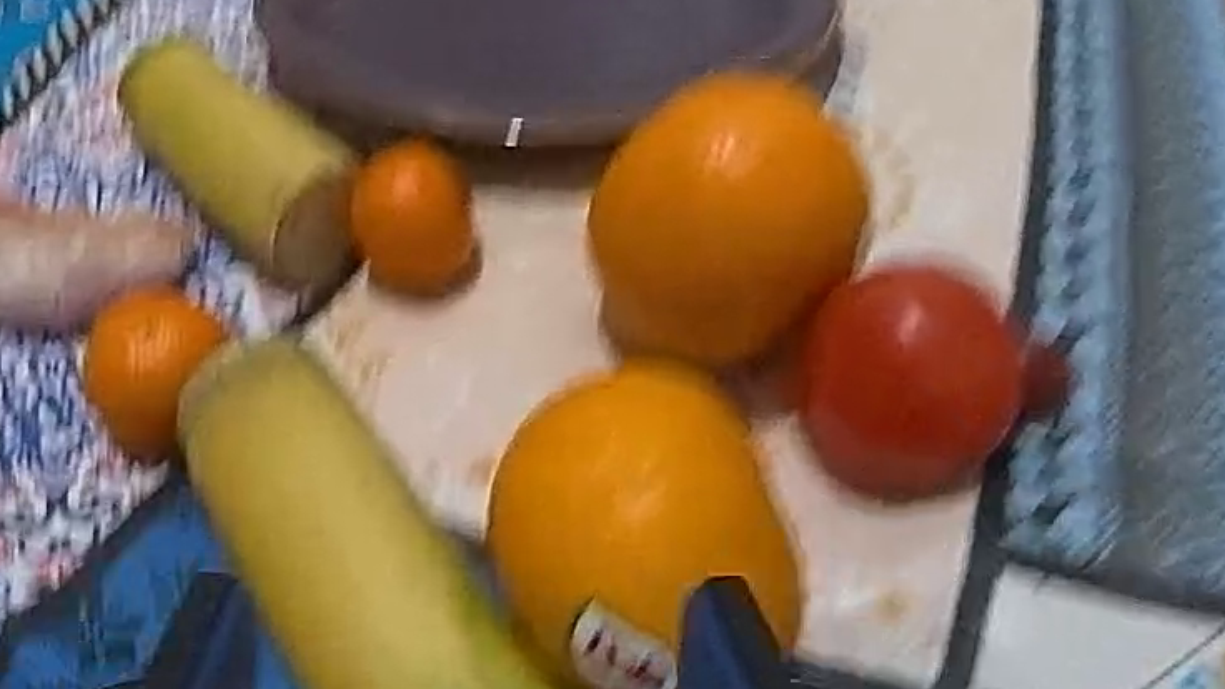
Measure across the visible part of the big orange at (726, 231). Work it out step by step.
Actual span ≈ 5.5 cm
Edges: (628, 133), (809, 314)
Apparent span = sqrt((809 - 628)^2 + (314 - 133)^2) = 256 px
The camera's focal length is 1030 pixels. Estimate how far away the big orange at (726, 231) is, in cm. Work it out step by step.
Distance = focal length * actual span / apparent span = 1030 * 5.5 / 256 = 22.1 cm
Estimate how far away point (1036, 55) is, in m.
0.299
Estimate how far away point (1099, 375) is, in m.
0.218
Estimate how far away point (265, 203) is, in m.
0.251
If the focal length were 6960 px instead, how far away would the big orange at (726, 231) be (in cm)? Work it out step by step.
Distance = focal length * actual span / apparent span = 6960 * 5.5 / 256 = 149.5 cm
